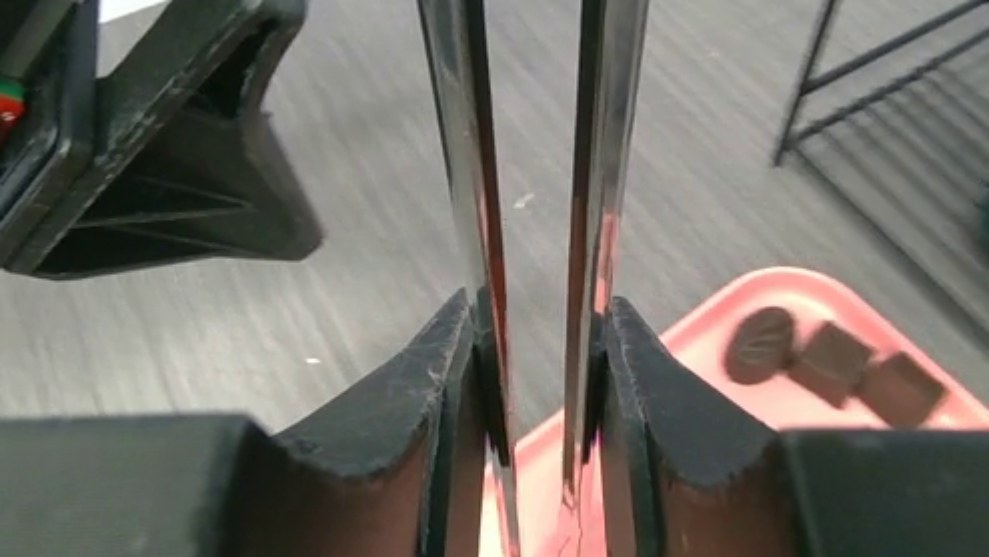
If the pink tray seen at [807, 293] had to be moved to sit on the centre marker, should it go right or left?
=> left
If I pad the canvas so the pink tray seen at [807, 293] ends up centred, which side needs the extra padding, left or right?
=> right
